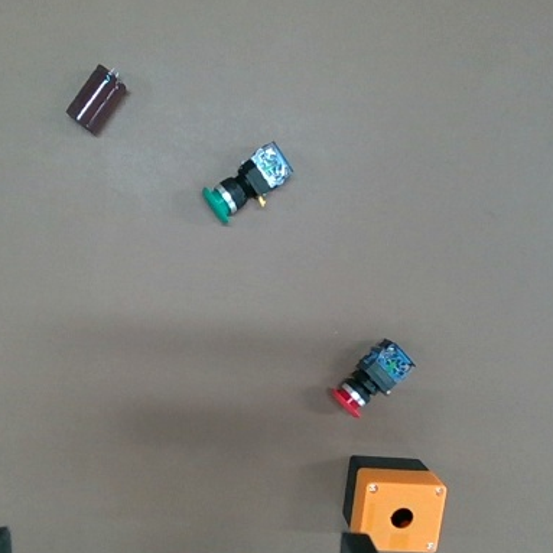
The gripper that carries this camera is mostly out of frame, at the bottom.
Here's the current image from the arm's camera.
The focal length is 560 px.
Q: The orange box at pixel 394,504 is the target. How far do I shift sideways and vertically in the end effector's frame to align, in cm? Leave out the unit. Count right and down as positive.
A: [18.1, 13.7]
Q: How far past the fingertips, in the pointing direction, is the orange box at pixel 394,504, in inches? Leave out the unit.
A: 13.6
